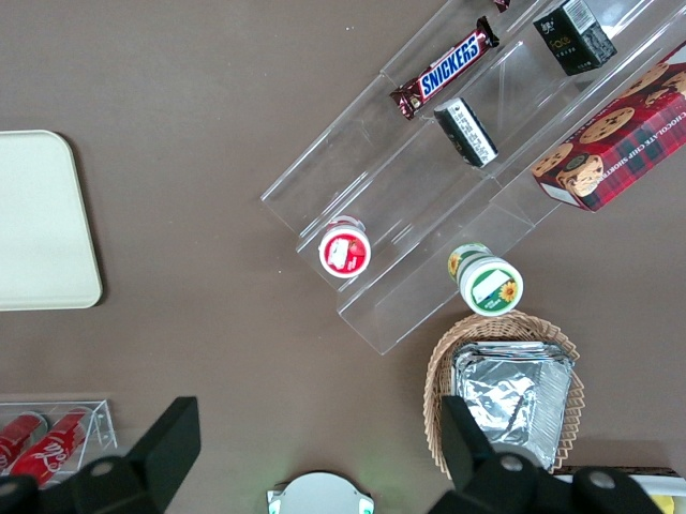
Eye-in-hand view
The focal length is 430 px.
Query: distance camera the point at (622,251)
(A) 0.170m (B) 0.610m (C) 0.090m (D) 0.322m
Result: (B) 0.610m
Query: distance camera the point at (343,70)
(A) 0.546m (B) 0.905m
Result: (A) 0.546m
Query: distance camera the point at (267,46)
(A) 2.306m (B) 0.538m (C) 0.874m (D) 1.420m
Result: (B) 0.538m
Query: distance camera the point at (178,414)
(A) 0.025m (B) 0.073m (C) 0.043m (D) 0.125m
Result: (D) 0.125m
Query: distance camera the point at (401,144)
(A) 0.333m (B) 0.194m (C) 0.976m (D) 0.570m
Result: (D) 0.570m
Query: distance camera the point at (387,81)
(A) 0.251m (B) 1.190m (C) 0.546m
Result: (C) 0.546m
